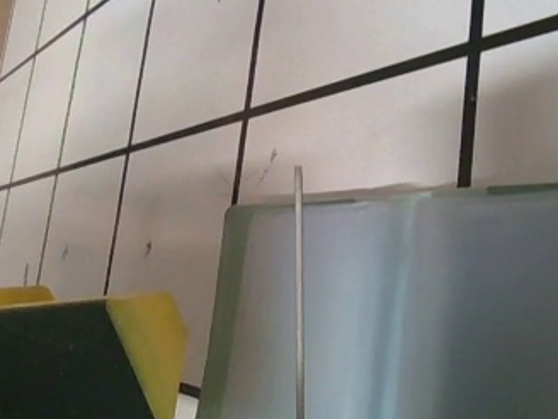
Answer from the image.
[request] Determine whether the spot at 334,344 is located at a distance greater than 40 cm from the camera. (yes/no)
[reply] no
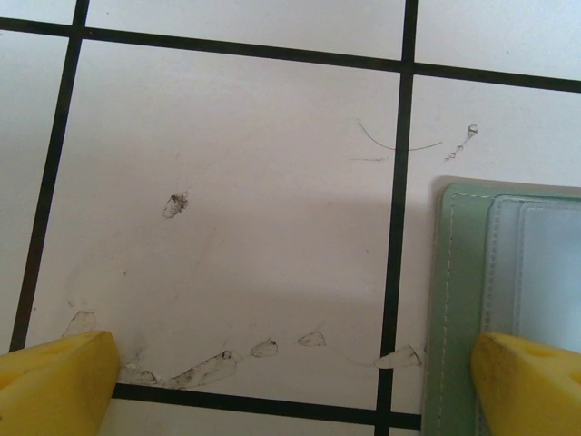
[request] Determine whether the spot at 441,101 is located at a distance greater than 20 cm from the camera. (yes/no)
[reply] no
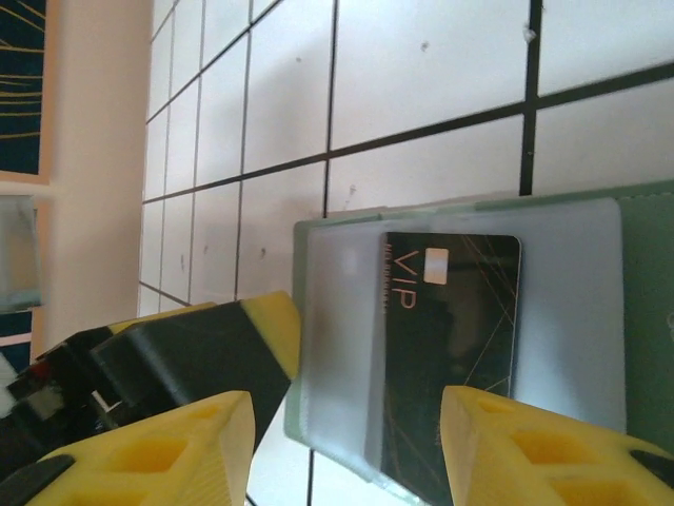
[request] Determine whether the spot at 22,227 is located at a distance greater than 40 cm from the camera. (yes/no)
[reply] no
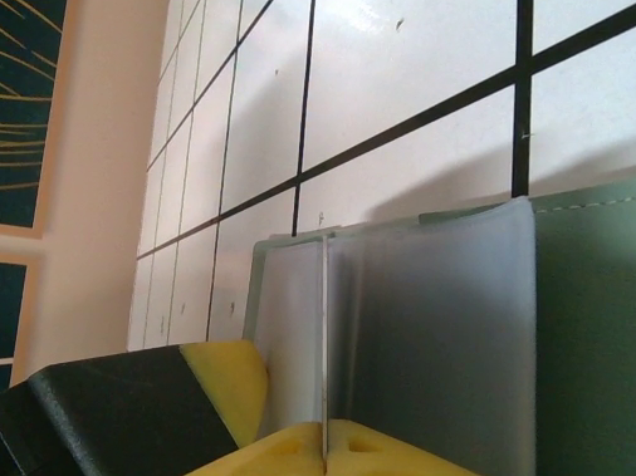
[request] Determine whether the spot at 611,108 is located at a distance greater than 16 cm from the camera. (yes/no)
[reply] no
